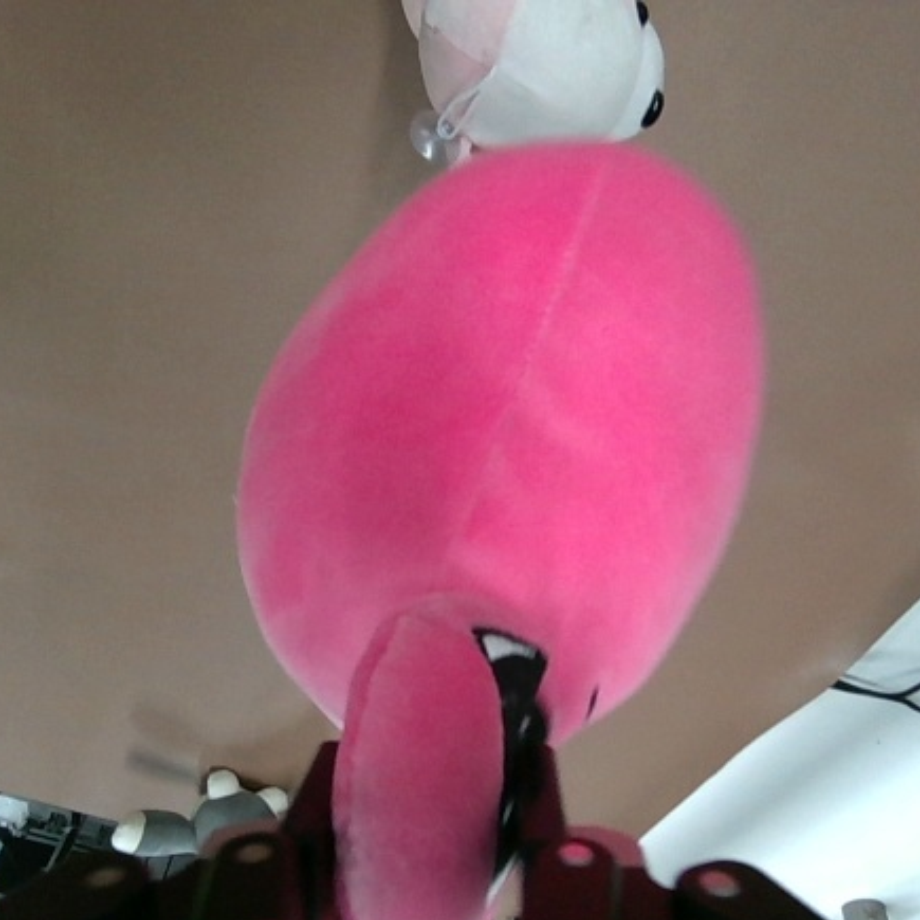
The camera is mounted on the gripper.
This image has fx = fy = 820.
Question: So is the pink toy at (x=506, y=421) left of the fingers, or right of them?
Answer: right

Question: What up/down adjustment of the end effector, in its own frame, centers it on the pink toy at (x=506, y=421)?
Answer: 81 mm up

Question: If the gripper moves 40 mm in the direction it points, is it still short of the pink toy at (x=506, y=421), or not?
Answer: nope

